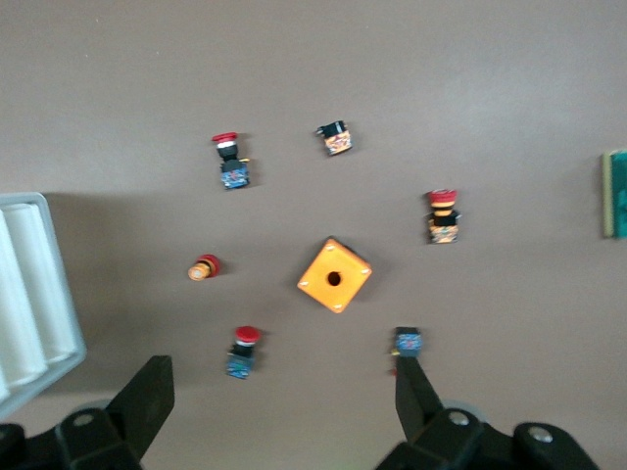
(1) I'd like the distance from the camera to the point at (580, 394). Report lengths in cm. A rough figure will do.
Solution: 60
(2) the depth at the point at (462, 169) in cm? A rough figure will do.
Solution: 55
(3) From this vantage point, how far off is the point at (259, 174) in cm? A rough figure will do.
Solution: 57
(4) Estimate depth: the point at (545, 420). Report lengths in cm. A rough figure will do.
Solution: 61
(5) The point at (319, 439) or the point at (419, 425): which one is farther away from the camera?
Solution: point at (319, 439)
(6) Between the point at (419, 425) and the point at (462, 169), how far is it in cm? A rough figure will do.
Solution: 49
(7) the depth at the point at (476, 272) in cm? A rough figure will do.
Solution: 57
